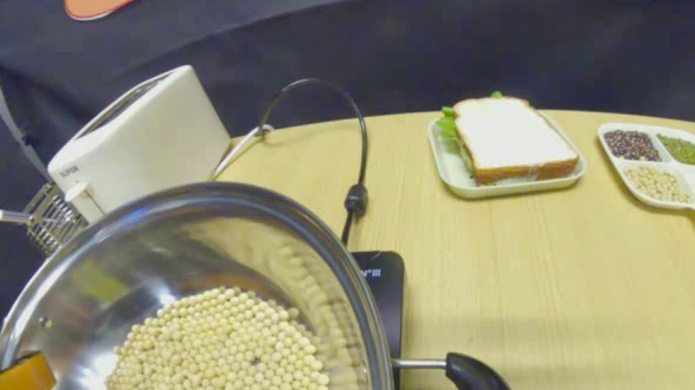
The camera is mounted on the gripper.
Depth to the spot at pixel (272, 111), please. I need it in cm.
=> 60.0 centimeters, roughly.
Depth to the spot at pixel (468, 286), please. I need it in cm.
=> 27.7 centimeters, roughly.
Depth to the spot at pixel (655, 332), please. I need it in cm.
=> 19.4 centimeters, roughly.
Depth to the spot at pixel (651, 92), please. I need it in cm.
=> 49.6 centimeters, roughly.
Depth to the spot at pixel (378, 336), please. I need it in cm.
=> 12.7 centimeters, roughly.
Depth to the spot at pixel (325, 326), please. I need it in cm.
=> 18.9 centimeters, roughly.
